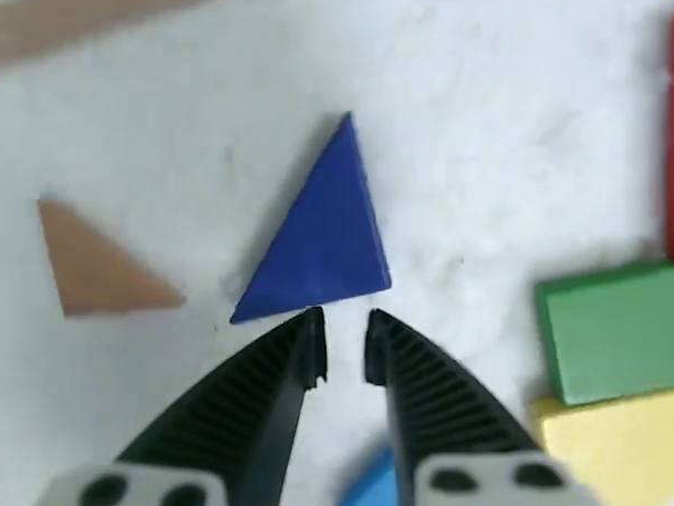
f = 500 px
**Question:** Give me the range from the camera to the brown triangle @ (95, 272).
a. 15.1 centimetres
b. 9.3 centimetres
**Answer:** a

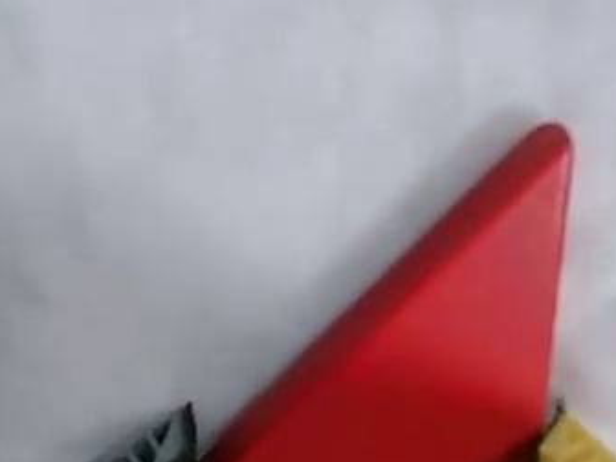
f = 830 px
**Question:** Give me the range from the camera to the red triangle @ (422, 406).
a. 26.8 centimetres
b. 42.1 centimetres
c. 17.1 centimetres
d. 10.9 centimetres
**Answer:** d

